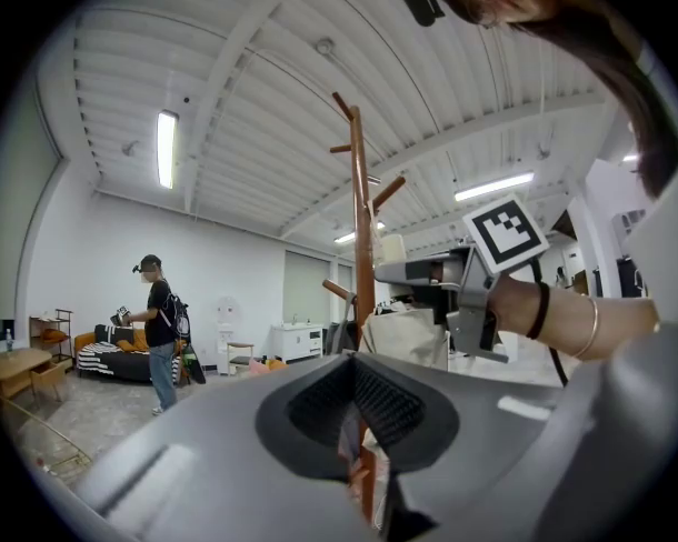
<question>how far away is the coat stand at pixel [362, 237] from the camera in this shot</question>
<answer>About 0.29 m.</answer>
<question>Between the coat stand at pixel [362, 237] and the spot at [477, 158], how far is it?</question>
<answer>About 2.53 m.</answer>
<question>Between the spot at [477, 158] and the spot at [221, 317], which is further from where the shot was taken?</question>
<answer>The spot at [221, 317].</answer>
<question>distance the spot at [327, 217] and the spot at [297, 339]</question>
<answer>About 2.40 m.</answer>
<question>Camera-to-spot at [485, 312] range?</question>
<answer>About 0.12 m.</answer>
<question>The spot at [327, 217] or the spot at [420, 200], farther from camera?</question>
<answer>The spot at [327, 217].</answer>
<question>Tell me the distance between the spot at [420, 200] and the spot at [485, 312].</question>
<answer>About 2.98 m.</answer>
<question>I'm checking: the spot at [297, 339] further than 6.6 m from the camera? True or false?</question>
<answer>False.</answer>
